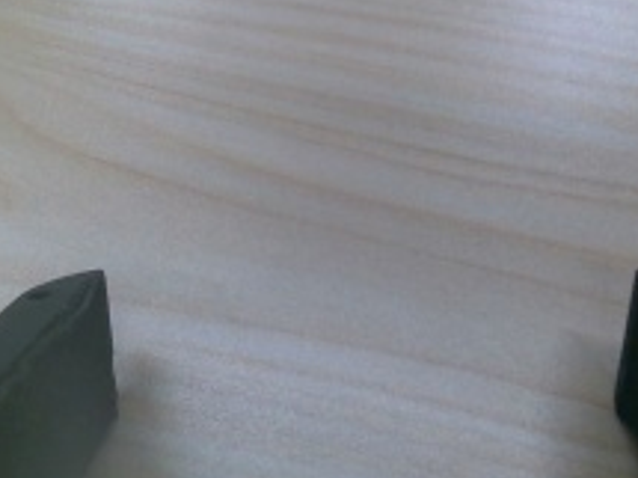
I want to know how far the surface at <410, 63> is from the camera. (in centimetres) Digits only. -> 14.8
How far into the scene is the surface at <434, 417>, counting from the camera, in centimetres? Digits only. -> 10.7
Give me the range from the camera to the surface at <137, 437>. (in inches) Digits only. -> 4.1
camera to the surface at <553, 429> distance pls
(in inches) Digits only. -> 4.2
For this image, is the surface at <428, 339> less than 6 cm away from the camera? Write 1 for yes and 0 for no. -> 0
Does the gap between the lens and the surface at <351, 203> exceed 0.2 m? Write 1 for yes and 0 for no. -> 0
